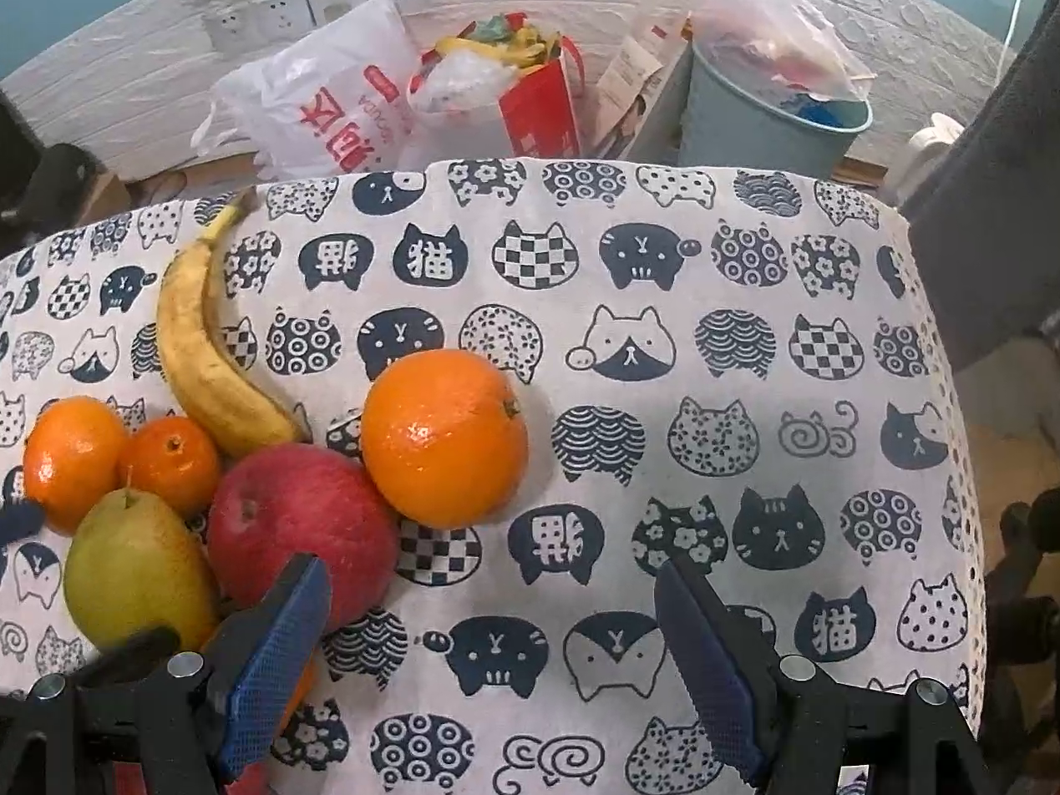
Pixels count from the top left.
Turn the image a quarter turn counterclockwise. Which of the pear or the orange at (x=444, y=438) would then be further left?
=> The orange
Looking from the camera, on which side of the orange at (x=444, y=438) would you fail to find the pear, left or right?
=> Right
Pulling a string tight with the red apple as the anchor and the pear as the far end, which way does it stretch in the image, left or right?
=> Left
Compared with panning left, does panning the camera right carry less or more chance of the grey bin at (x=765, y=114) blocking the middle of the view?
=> More
